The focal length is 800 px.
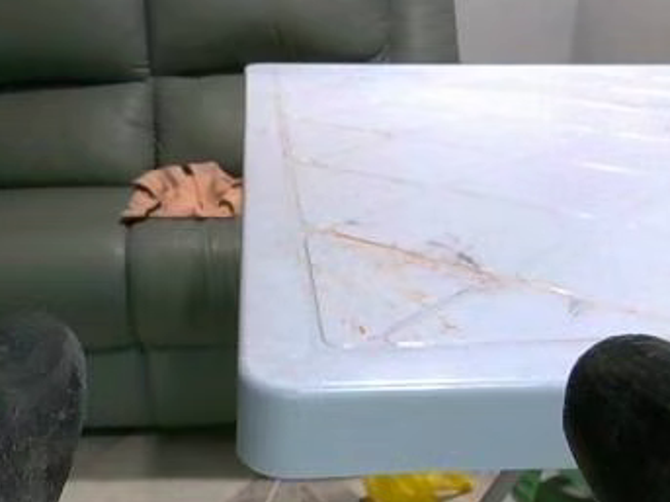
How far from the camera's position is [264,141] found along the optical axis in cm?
66.1

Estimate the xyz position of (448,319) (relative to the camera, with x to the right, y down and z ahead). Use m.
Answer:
(0.051, 0.031, 0.362)

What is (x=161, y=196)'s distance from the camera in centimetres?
136.0

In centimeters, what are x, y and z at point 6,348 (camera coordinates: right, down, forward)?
(-3.5, 1.1, 8.3)

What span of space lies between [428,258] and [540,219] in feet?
0.32

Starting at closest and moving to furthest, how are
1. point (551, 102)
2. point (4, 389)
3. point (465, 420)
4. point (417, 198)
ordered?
point (4, 389) < point (465, 420) < point (417, 198) < point (551, 102)

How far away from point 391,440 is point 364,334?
2.04 inches

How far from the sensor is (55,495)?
8.8 cm

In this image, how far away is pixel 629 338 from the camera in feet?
0.33

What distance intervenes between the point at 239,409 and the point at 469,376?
9.4 cm

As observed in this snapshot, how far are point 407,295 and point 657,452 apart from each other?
0.980 feet

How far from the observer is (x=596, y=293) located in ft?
1.28

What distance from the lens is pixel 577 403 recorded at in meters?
0.10

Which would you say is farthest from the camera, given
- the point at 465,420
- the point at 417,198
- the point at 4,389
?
the point at 417,198

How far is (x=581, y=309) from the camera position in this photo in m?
0.37

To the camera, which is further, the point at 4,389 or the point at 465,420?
the point at 465,420

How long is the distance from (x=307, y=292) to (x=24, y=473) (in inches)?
12.20

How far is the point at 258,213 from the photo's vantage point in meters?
0.49

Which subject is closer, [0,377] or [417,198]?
[0,377]

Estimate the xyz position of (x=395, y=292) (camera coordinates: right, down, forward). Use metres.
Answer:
(0.029, 0.020, 0.388)

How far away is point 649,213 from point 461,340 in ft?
0.71

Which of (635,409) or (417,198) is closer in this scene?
(635,409)

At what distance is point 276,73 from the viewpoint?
943 millimetres
